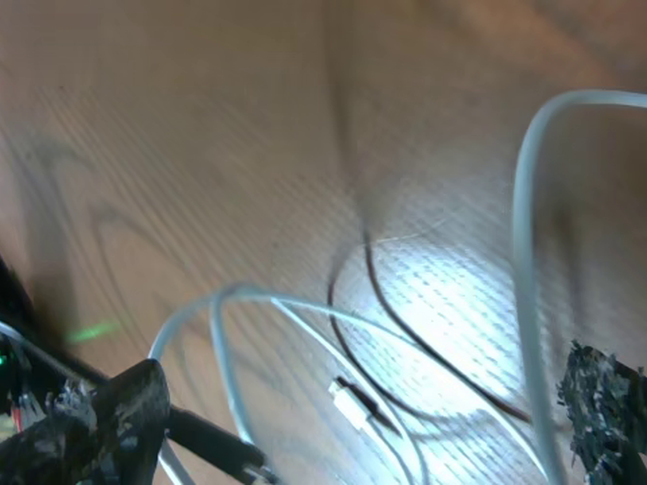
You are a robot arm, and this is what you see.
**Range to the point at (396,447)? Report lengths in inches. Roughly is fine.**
Depth: 7 in.

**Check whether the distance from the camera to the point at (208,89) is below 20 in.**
Yes.

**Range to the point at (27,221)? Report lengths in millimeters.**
Roughly 426 mm.

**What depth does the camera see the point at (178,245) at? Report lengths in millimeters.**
Maybe 274 mm.

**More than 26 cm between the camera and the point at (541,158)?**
No.

